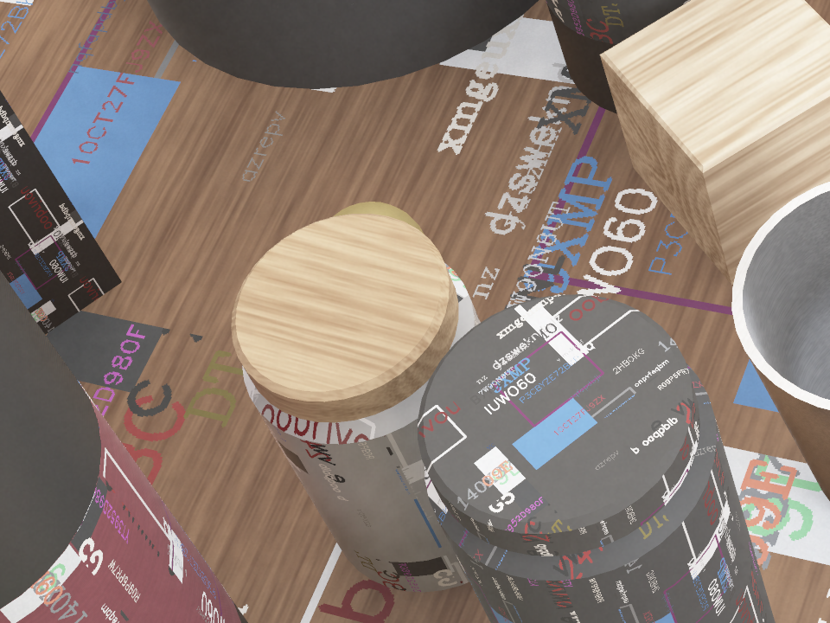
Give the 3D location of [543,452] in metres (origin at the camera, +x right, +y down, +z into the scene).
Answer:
(0.031, 0.034, 0.539)

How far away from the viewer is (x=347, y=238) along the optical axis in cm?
64.1

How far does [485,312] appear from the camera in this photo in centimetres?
75.8

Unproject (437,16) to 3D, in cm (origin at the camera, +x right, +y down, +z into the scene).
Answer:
(0.8, -10.7, 81.0)

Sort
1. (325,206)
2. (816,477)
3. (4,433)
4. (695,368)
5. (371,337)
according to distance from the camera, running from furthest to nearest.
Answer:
1. (325,206)
2. (695,368)
3. (816,477)
4. (371,337)
5. (4,433)

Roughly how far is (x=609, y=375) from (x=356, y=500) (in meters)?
0.130

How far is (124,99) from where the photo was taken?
2.825 ft

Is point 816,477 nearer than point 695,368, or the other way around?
point 816,477

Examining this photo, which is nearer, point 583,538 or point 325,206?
point 583,538

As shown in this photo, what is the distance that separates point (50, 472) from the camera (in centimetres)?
54.3

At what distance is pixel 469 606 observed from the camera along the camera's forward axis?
696 mm

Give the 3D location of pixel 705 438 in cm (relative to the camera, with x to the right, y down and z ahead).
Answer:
(7.1, 3.1, 55.0)

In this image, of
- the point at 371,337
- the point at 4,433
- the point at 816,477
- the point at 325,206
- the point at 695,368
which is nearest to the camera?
the point at 4,433

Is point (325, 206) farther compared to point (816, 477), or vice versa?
point (325, 206)

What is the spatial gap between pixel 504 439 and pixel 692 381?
53 millimetres

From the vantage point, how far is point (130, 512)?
1.917 feet

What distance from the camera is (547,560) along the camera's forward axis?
0.541 m

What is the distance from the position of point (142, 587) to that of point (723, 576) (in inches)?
5.99

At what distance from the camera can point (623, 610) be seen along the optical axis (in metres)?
0.555

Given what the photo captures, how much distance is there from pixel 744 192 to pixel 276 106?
0.682ft

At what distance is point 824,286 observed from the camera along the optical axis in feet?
2.180

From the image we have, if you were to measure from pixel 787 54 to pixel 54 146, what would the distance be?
11.69 inches

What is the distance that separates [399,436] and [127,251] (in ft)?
0.731
